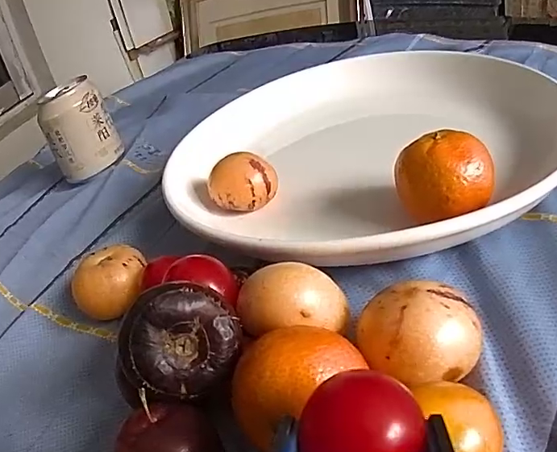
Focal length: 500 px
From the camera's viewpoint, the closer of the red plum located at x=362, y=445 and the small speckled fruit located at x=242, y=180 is the red plum.
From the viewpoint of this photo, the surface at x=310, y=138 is 36.2 cm away.
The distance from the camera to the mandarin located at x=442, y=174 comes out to 21.2 cm.
